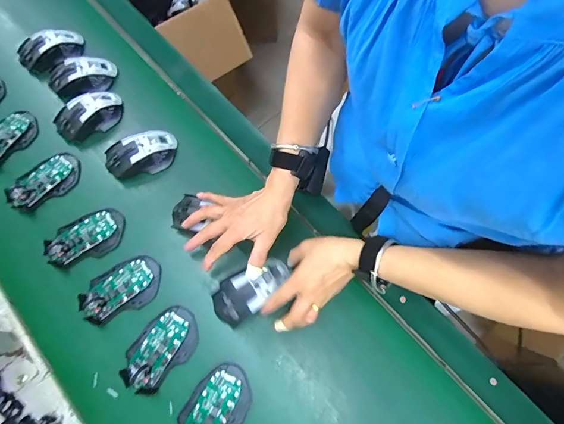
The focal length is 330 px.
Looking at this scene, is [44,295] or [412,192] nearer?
[412,192]

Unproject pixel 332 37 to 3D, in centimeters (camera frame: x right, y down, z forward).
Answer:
(5.5, -19.3, 36.7)

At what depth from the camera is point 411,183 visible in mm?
256

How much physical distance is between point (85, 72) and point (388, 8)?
22.75 inches

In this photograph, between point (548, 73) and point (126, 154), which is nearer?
point (548, 73)

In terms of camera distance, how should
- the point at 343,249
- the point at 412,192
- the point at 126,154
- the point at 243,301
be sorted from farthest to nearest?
the point at 126,154 > the point at 243,301 > the point at 343,249 > the point at 412,192

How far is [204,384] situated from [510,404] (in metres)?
0.411

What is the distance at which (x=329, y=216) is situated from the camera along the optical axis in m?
0.512

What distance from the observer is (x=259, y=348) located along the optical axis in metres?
0.463

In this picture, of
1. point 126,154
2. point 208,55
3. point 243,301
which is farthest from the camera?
point 208,55

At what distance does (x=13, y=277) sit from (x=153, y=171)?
0.866ft

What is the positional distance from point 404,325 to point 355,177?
0.772 ft

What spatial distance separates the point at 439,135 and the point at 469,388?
404 millimetres

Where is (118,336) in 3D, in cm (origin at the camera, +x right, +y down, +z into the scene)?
(-23.6, 18.0, 48.0)

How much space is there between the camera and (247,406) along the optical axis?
435 mm

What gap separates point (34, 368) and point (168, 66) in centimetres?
51.5

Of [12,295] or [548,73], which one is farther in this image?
[12,295]

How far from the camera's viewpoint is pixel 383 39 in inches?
8.31

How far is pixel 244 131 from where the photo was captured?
0.580m

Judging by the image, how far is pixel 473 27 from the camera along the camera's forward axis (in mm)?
172

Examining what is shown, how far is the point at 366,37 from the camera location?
0.735 feet

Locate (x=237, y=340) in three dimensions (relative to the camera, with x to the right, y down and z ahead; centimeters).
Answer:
(-6.3, 18.0, 46.6)

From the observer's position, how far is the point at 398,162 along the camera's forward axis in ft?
0.831
